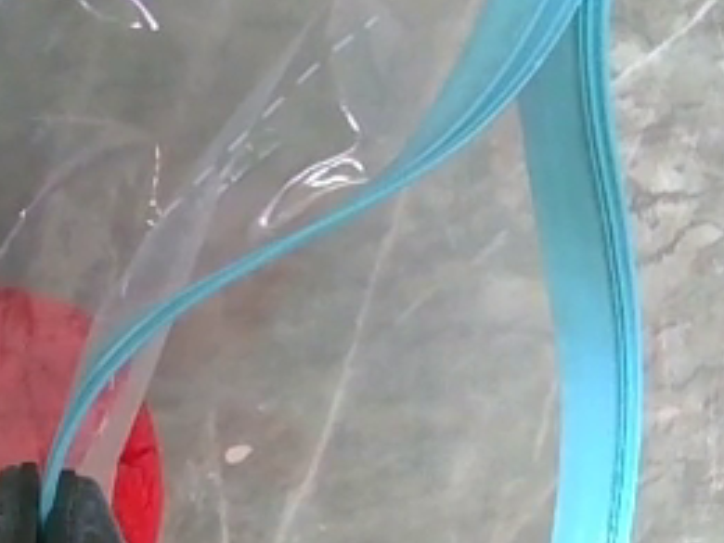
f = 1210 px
> Can you tell how far the spot at (160, 73) is from the camera?
[A] 701 mm
[B] 342 mm
B
> How far back from the lens is the spot at (243, 218)?
[A] 233 mm
[B] 360 mm
B
> how far is the spot at (160, 73) from the spot at (430, 313) in real life
[A] 202 mm
[B] 111 mm
[C] 366 mm
B
> Depth to the spot at (135, 265), please.
[A] 653 mm
[B] 1246 mm
[C] 342 mm
C
